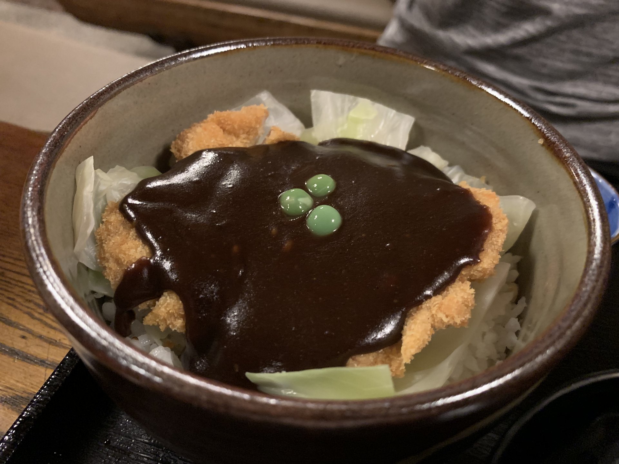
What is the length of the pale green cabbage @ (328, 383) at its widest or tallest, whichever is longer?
Looks like 3.9 cm.
